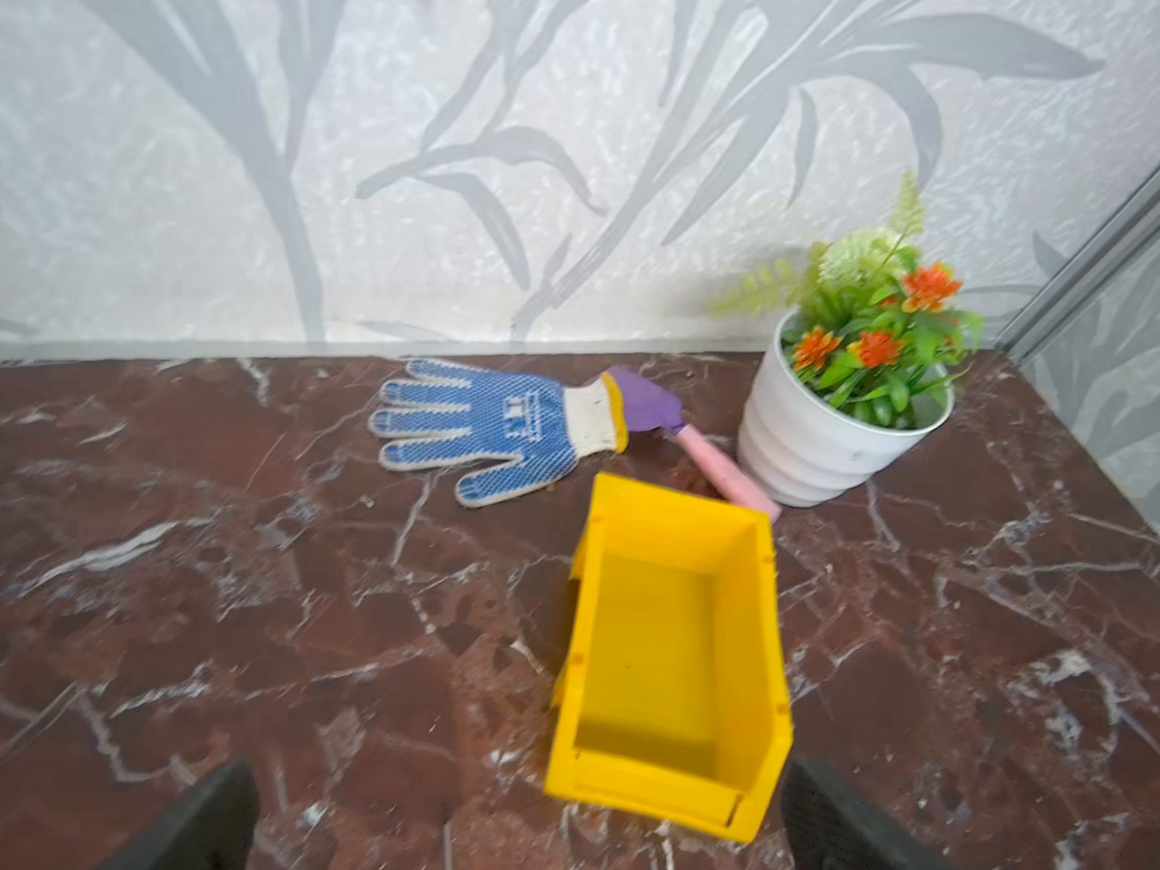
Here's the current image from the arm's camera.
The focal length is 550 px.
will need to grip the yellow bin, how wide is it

Approx. 0.123m

